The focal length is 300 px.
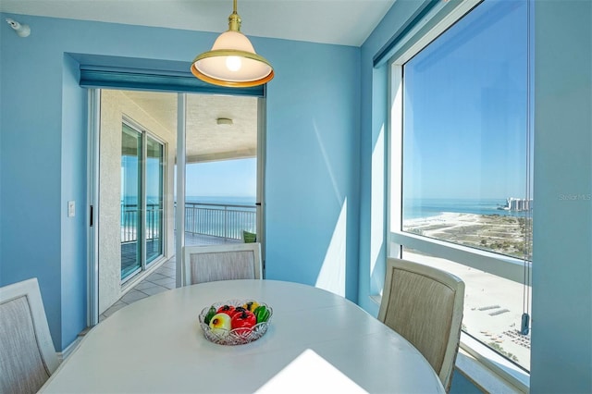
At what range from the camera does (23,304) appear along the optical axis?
3.44 feet

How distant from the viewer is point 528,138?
128 centimetres

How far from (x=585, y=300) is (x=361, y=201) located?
5.64 feet

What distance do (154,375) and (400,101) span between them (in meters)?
2.35

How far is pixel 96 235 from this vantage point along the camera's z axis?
2.59 m

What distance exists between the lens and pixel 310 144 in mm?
2568

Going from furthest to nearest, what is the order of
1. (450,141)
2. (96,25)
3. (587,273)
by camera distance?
(96,25) > (450,141) > (587,273)

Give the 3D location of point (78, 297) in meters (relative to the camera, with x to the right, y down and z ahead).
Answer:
(-1.78, 0.82, 2.43)

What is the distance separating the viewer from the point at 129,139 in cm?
301

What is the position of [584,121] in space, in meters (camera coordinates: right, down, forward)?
(0.94, -0.25, 0.98)

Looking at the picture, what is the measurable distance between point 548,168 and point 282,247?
6.09 ft

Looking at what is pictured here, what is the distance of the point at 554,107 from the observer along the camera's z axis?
1067 mm

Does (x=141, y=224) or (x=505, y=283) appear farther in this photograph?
(x=141, y=224)

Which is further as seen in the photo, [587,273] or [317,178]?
[317,178]

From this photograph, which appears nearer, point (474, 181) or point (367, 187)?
point (474, 181)

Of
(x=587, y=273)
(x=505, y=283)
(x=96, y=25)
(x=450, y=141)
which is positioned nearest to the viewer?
(x=587, y=273)

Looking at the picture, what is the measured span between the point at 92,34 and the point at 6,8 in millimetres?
546

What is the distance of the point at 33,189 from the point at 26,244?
1.35 feet

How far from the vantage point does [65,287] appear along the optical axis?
2.26 meters

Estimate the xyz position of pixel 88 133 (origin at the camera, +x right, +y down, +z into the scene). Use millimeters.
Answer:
(-1765, -539, 2529)

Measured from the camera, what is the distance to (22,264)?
2.19m

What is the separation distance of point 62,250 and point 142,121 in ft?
4.64

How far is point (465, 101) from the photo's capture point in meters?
1.64
